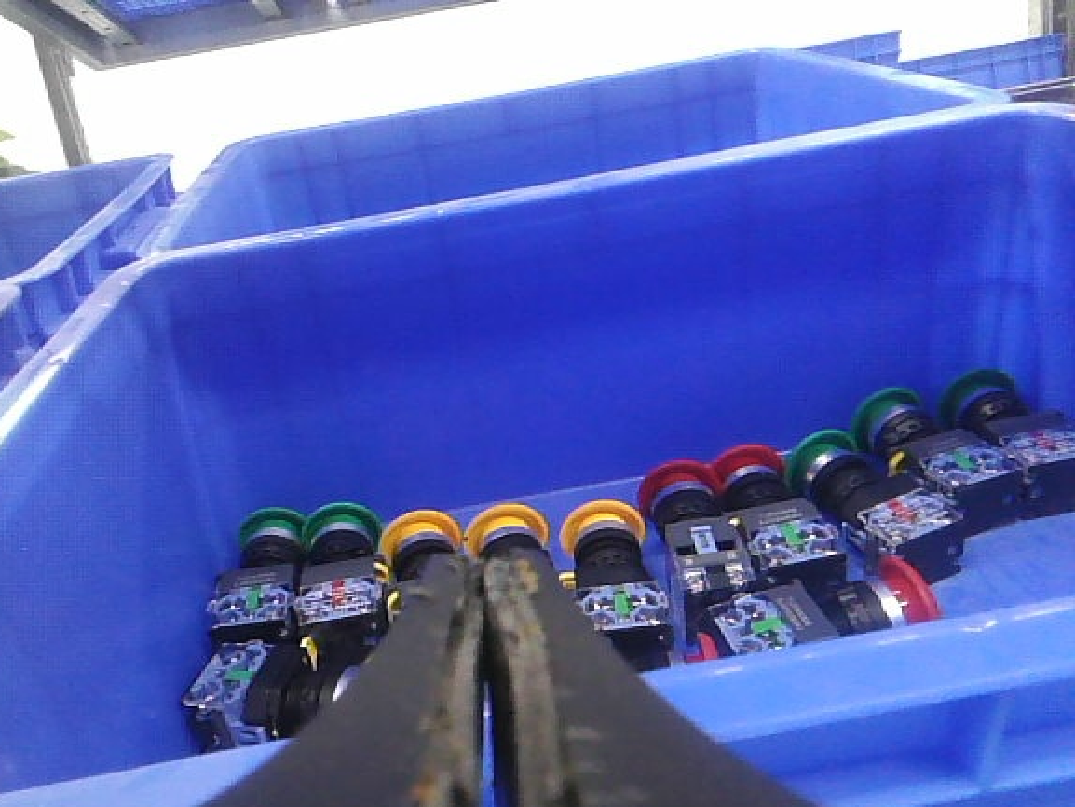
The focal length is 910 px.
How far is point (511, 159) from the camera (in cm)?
72.6
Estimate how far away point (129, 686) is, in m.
0.308
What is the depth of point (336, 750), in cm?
7.2
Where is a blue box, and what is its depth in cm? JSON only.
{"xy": [323, 176], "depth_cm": 71.8}
